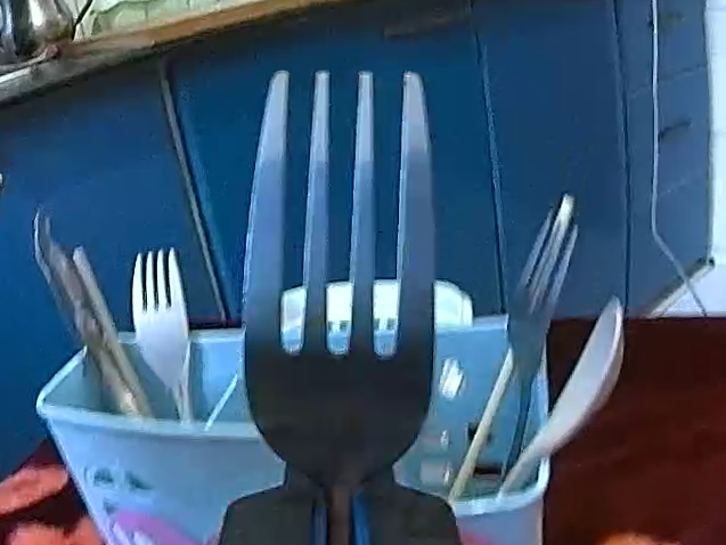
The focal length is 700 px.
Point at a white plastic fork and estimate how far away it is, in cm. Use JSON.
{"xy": [161, 312], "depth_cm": 29.1}
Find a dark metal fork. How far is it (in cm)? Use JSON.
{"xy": [342, 403], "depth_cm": 9.4}
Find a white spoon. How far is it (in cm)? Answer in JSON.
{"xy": [592, 369], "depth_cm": 22.1}
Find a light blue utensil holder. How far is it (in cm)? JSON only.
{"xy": [147, 472], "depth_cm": 24.5}
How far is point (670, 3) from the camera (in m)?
1.243
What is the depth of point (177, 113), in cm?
74.2
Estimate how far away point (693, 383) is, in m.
0.398
